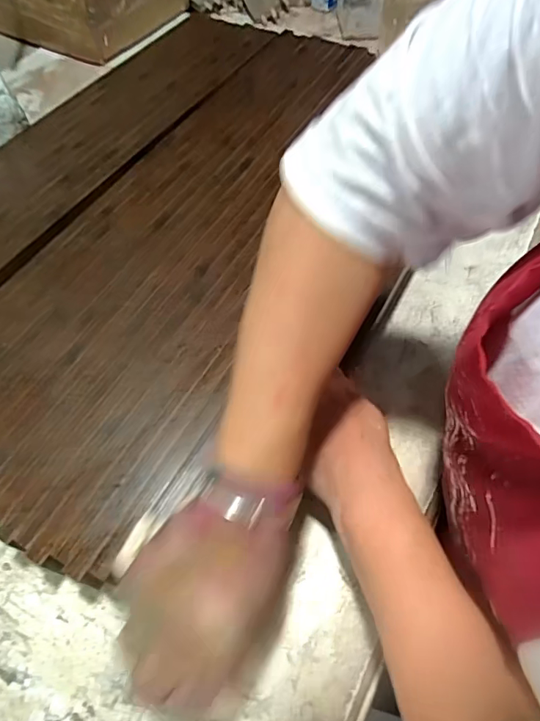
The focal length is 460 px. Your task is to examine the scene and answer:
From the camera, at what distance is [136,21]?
2.733 ft

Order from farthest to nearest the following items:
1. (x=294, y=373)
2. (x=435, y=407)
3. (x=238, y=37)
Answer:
(x=238, y=37)
(x=435, y=407)
(x=294, y=373)

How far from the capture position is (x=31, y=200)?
0.528 metres

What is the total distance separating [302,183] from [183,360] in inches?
7.93

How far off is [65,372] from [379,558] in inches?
11.60

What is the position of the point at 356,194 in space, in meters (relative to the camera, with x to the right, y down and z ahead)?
(0.045, -0.085, 0.245)

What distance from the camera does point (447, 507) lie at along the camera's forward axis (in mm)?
324

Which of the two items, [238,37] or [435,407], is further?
[238,37]

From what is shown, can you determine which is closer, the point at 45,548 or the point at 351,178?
the point at 351,178

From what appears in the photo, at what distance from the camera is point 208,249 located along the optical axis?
0.483m

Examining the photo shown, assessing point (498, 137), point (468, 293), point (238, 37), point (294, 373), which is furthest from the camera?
point (238, 37)

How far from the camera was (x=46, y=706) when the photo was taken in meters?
0.296

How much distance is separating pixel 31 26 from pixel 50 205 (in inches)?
20.18

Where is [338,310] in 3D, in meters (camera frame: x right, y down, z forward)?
(0.039, -0.027, 0.266)

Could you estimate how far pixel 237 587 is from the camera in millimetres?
247

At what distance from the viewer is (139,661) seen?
0.234 metres

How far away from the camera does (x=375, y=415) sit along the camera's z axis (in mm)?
349

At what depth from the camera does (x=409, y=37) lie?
0.772ft

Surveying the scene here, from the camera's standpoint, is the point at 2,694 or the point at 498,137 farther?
the point at 2,694

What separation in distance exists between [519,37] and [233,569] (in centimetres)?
27.7

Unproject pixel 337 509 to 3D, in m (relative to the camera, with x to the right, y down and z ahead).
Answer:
(0.046, 0.103, 0.310)

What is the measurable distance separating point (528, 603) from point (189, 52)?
792 millimetres

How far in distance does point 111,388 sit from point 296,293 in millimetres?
205
